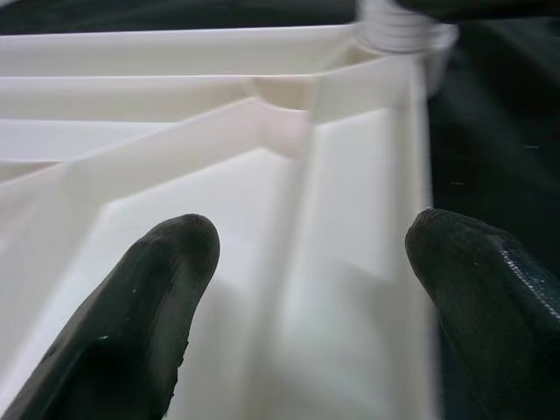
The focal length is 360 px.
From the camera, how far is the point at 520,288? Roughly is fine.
61 millimeters
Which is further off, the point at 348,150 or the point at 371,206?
The point at 348,150
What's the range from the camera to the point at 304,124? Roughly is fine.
172 millimeters
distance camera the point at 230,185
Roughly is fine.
175 millimeters
